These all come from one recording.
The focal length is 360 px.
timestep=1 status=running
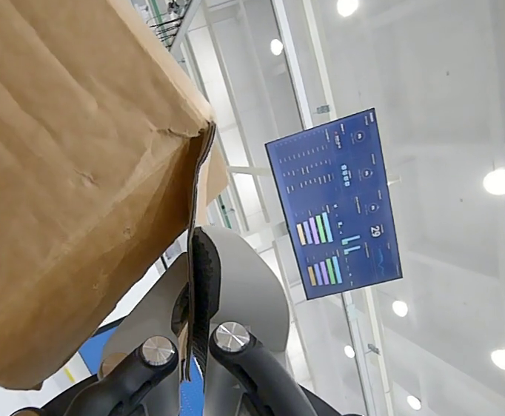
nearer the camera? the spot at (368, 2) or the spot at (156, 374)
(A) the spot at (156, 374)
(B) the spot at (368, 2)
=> (A) the spot at (156, 374)
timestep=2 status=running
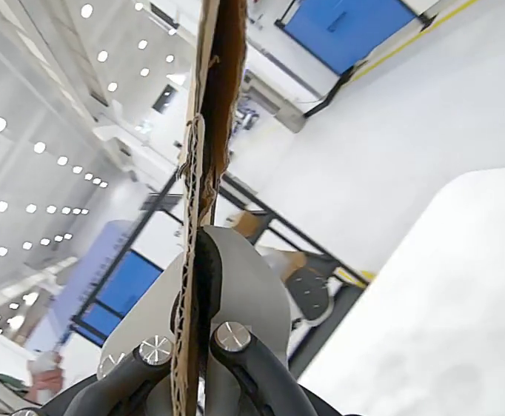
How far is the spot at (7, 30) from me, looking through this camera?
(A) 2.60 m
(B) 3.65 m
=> (B) 3.65 m
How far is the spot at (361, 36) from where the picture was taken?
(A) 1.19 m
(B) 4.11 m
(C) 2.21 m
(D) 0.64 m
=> (B) 4.11 m
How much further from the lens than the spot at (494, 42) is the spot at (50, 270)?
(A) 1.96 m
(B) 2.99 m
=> (B) 2.99 m
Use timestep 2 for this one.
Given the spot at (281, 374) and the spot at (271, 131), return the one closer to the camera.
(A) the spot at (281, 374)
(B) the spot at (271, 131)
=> (A) the spot at (281, 374)
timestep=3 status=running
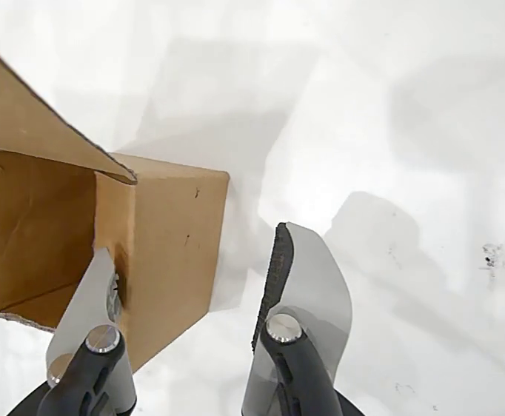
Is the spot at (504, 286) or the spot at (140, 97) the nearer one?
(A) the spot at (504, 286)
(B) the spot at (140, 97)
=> (A) the spot at (504, 286)
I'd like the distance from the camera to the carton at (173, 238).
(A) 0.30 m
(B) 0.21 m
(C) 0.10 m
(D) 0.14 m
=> (D) 0.14 m
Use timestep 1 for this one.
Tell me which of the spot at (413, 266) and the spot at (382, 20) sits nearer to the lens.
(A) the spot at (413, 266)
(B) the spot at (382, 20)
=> (B) the spot at (382, 20)
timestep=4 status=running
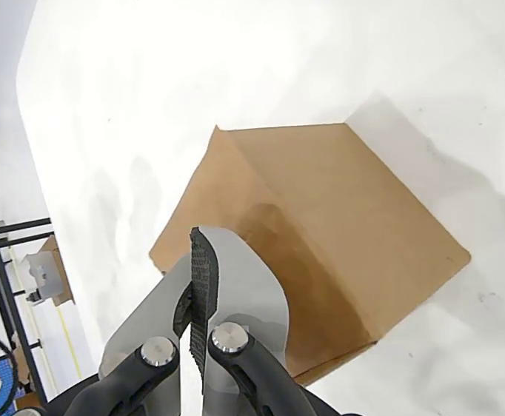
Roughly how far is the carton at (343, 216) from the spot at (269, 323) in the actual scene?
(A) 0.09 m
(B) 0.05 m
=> (B) 0.05 m
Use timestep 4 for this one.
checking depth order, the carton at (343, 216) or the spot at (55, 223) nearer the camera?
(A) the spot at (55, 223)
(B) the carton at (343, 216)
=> (B) the carton at (343, 216)
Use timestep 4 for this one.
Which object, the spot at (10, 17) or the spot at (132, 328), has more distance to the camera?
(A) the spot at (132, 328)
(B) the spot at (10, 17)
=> (B) the spot at (10, 17)
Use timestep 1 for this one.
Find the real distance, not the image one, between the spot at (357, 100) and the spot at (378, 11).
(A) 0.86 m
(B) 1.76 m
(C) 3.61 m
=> (A) 0.86 m
